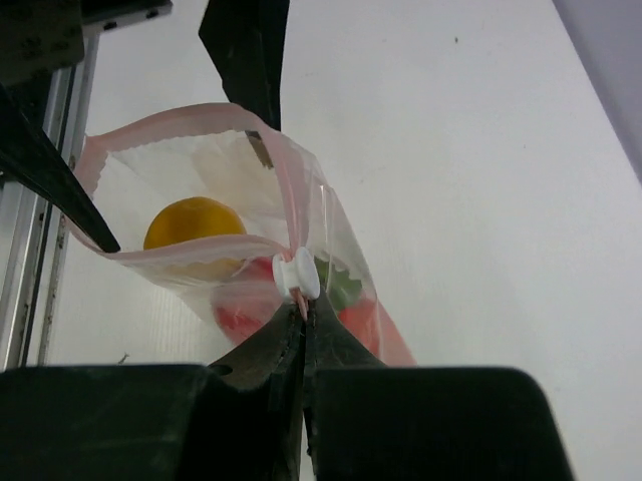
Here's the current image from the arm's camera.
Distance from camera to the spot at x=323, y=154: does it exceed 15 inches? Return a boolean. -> true
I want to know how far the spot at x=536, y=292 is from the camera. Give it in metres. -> approximately 0.438 metres
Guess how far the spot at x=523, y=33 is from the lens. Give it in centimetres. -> approximately 59.6 centimetres
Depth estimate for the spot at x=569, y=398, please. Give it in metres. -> approximately 0.396 metres
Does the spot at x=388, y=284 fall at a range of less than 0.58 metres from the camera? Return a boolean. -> true
